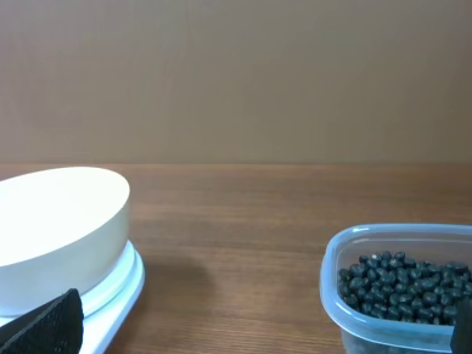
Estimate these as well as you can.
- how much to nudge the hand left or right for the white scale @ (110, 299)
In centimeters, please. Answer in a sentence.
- Measured sideways from the fingers, the position of the white scale @ (110, 299) is 14.2 cm left.
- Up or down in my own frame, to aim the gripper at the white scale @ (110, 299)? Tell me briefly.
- Move down.
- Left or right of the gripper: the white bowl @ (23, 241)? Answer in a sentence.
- With respect to the fingers, the white bowl @ (23, 241) is located on the left.
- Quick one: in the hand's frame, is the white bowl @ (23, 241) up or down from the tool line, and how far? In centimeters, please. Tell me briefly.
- The gripper should go 15.4 cm down.
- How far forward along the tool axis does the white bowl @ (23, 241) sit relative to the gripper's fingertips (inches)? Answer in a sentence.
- The along-axis distance from the fingertips to the white bowl @ (23, 241) works out to 10.0 in.
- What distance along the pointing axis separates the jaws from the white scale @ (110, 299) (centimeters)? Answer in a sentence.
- The gripper's remaining advance to be level with the white scale @ (110, 299) is 18.8 cm.
